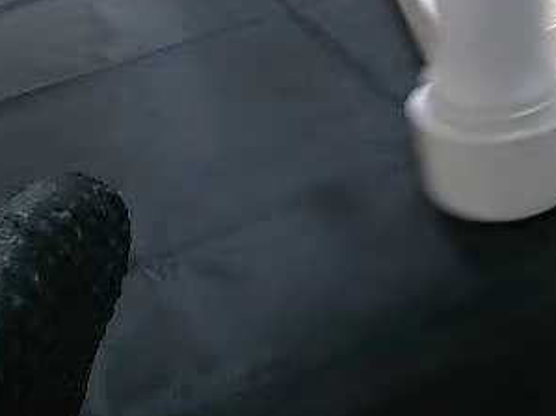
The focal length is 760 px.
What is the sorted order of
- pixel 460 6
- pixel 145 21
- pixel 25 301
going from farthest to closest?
pixel 145 21 → pixel 460 6 → pixel 25 301

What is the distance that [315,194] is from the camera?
0.869 ft

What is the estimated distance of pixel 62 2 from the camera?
0.500 meters

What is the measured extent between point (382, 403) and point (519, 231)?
0.066 m

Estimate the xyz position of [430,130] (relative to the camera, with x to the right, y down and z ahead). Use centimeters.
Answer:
(4.5, -2.3, 22.3)

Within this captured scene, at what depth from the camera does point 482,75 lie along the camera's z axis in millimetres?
205

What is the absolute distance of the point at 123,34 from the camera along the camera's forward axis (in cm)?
42.9

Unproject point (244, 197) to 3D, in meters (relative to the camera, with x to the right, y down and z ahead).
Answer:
(-0.012, -0.004, 0.274)

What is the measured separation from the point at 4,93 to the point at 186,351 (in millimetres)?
239

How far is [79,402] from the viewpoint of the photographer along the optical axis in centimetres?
8.7

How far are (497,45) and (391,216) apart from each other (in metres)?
0.070

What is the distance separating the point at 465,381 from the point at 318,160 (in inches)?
4.04

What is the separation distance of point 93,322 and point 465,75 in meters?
0.148

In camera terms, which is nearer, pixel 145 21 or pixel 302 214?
pixel 302 214

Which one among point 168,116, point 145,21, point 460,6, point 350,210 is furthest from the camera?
point 145,21

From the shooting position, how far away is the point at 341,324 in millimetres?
218

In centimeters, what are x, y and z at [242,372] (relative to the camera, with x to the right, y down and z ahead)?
(-1.0, 4.5, 21.4)

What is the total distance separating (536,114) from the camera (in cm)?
20.7

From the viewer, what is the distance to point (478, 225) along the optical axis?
0.235 m

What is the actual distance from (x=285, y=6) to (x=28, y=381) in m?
0.362

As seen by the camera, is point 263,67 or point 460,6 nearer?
point 460,6

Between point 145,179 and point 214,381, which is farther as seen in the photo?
point 145,179

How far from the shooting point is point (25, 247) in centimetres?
7.8
